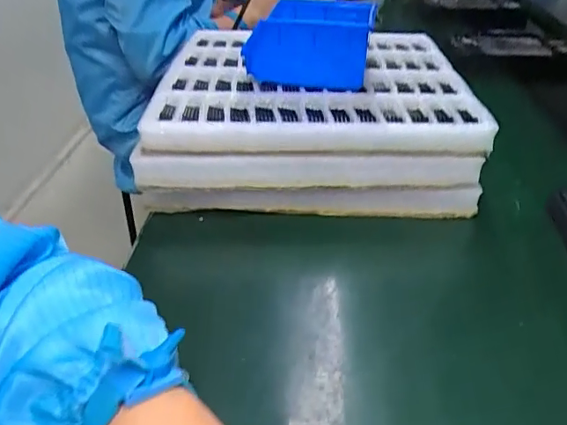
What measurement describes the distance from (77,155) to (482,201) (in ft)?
3.19

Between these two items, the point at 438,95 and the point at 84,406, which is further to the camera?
the point at 438,95

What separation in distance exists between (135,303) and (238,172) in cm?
20.4

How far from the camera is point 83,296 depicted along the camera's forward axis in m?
0.28

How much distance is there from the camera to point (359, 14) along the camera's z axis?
0.54 metres

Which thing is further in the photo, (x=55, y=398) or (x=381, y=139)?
(x=381, y=139)

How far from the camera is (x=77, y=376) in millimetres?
238

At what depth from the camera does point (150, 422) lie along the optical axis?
0.22 metres

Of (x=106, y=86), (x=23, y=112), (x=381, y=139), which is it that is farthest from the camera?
(x=23, y=112)

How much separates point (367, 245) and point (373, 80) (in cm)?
18.7

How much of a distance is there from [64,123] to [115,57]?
1.340ft

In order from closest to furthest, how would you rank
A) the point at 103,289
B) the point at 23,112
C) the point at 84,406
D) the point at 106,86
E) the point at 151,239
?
1. the point at 84,406
2. the point at 103,289
3. the point at 151,239
4. the point at 106,86
5. the point at 23,112

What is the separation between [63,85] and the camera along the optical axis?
3.684 ft

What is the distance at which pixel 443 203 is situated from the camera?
0.48 m

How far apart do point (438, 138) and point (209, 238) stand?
24.7cm

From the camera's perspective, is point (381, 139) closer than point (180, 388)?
No

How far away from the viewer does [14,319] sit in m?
0.27

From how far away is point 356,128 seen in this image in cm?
46.4

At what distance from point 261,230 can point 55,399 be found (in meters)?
0.30

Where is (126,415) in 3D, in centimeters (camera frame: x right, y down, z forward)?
(-6.6, 8.6, 22.0)

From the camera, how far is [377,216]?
1.631 ft

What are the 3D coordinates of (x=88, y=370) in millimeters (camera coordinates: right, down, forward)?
(-89, 73, 239)

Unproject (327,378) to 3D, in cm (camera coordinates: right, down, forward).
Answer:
(3.1, 11.4, 34.7)
